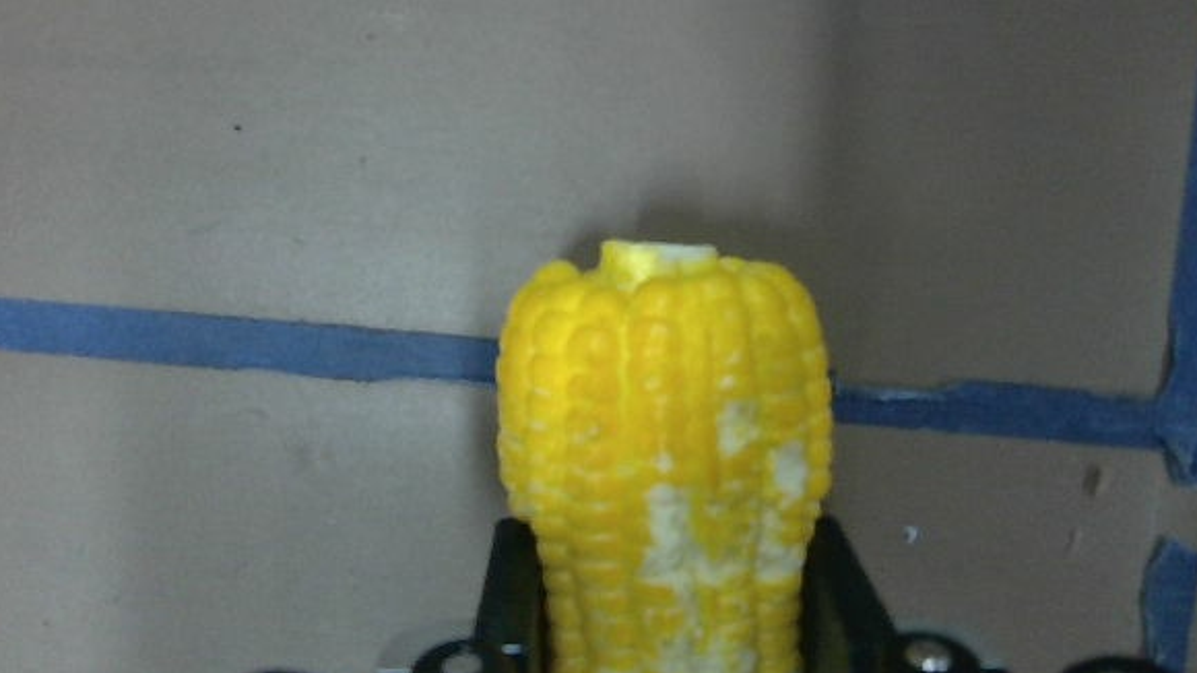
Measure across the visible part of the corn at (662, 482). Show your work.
Physical span ≈ 4.6 cm
Edge pixels: (502, 482), (830, 482)
Apparent span = 830 - 502 = 328 px
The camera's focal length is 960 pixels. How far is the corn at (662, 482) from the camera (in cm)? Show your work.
Depth = focal length × physical span / apparent span = 960 × 4.6 / 328 = 13.5 cm
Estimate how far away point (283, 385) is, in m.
0.18
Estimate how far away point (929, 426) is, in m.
0.17
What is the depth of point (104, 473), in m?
0.18
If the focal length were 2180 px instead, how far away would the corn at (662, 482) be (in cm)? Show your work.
Depth = focal length × physical span / apparent span = 2180 × 4.6 / 328 = 30.6 cm
